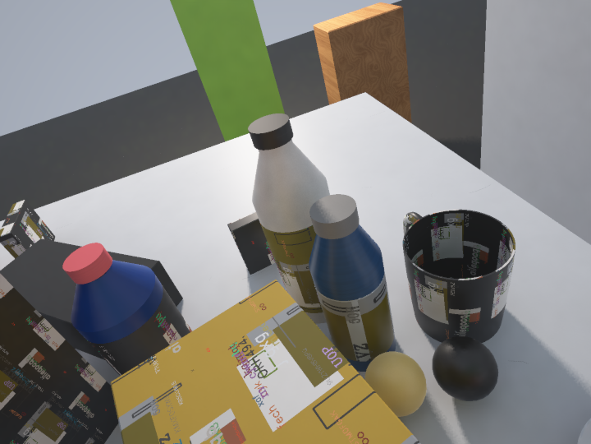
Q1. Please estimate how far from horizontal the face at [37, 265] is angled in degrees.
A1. 0

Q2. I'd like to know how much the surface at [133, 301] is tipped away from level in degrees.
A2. 53

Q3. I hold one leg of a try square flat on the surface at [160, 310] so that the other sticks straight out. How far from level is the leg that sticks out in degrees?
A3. 0

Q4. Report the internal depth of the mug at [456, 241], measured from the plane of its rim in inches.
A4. 3

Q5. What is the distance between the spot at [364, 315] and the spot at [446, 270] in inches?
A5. 5

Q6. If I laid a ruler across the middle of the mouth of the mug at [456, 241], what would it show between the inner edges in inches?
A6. 3

